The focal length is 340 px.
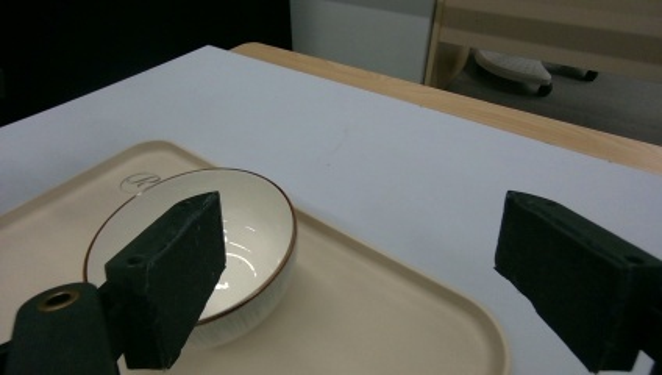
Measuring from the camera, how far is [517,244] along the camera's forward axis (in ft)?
0.290

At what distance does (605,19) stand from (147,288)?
1401 mm

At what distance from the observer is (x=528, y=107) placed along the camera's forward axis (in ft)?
4.850

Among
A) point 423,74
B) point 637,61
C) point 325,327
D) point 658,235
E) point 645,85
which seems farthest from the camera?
point 645,85

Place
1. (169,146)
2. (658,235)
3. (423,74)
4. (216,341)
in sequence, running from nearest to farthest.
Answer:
(216,341), (658,235), (169,146), (423,74)

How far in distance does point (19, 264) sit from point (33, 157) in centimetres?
16.2

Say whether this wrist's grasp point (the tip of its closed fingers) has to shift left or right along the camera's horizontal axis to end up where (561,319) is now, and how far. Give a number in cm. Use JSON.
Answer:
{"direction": "right", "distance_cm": 4.3}

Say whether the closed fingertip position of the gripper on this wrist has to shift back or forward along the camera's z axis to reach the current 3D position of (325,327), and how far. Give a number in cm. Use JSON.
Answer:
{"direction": "forward", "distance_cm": 10.0}

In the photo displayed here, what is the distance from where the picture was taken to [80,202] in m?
0.306

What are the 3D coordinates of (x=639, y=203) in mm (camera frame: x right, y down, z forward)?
(262, 14, 286)

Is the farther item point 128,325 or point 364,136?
point 364,136

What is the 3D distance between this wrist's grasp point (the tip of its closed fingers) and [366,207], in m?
0.182

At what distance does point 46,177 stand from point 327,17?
1371 millimetres

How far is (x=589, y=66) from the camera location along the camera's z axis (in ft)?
3.643

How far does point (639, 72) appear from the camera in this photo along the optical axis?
3.449 feet

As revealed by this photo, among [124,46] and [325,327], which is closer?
[325,327]

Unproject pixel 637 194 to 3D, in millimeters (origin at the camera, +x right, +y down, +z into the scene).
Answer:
(268, 6, 294)

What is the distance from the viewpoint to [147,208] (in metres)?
0.213

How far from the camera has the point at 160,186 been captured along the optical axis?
0.221 m

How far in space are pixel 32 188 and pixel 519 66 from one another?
1833 millimetres

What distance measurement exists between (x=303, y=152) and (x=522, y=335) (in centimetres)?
24.3

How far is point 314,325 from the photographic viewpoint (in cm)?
21.4

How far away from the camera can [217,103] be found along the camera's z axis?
1.442 ft

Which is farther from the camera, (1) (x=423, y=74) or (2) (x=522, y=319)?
(1) (x=423, y=74)

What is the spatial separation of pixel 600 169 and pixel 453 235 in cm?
17.6

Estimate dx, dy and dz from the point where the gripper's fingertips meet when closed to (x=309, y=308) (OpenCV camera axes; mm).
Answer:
(-22, 73, 110)

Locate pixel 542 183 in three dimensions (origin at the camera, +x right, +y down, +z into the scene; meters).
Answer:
(0.194, -0.003, 0.308)
